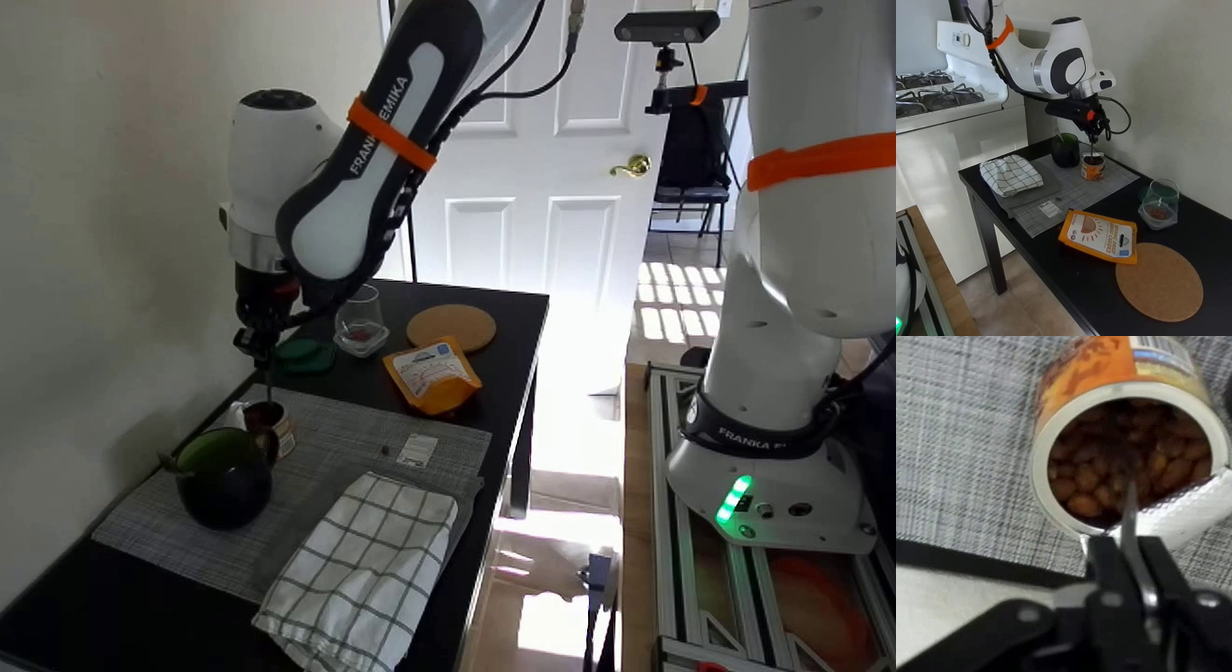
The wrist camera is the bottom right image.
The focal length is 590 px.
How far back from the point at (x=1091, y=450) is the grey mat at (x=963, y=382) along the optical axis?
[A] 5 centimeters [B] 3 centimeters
A
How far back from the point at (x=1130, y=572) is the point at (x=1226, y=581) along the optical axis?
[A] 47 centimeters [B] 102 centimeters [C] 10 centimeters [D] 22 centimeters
D
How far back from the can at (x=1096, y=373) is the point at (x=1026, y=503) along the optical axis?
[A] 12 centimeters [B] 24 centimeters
A
